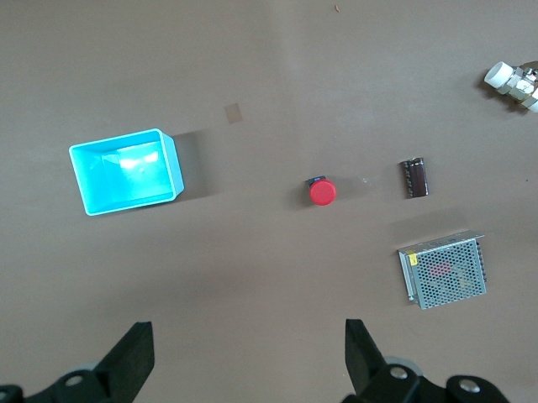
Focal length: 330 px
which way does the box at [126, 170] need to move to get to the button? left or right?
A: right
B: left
A
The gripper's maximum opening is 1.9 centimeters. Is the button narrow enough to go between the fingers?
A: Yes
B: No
B
